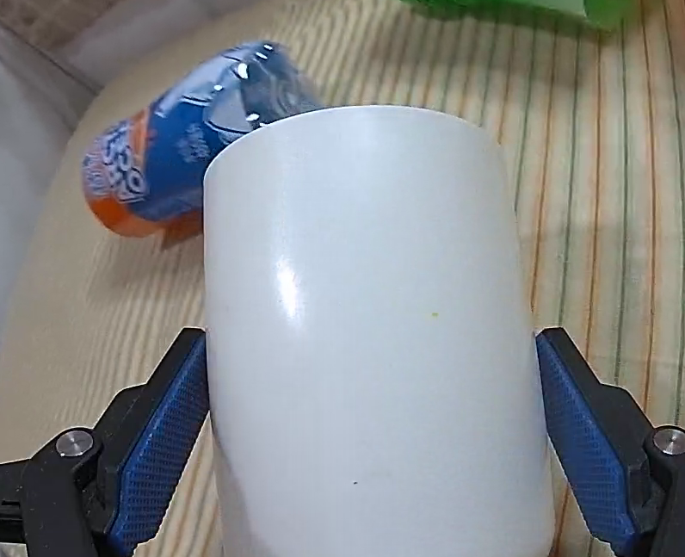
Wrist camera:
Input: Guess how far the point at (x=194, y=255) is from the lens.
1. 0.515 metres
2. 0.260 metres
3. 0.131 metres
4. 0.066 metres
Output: 2
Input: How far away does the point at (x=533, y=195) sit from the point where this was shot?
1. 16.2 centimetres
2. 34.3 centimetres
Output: 1
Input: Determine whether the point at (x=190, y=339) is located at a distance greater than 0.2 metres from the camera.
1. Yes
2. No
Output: 2
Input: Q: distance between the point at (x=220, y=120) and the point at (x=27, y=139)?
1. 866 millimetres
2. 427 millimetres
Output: 2
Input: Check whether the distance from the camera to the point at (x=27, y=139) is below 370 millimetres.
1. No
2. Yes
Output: 1
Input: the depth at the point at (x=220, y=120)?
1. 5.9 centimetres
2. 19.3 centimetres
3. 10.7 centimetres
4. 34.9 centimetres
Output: 2
